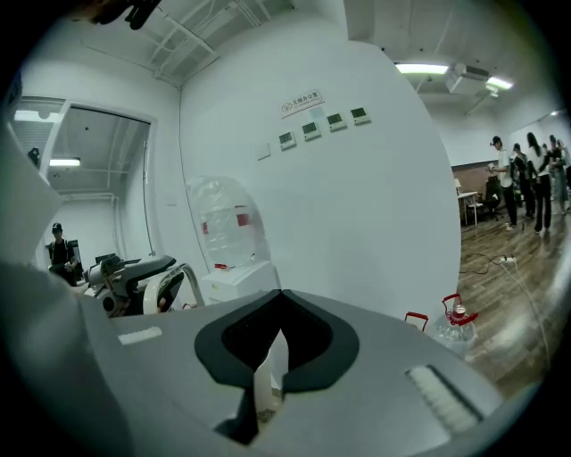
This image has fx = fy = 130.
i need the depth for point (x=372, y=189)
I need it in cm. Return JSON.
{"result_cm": 51.5}

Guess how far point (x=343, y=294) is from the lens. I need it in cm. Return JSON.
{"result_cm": 61.5}

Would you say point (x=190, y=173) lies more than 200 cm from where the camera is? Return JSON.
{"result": false}

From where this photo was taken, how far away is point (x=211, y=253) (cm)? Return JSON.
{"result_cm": 57.8}

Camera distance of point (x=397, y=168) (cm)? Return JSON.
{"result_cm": 45.7}

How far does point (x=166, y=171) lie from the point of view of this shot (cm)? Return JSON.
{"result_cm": 94.5}

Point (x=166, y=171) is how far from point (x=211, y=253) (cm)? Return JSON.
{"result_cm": 104.3}

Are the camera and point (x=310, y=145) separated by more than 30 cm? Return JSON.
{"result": true}

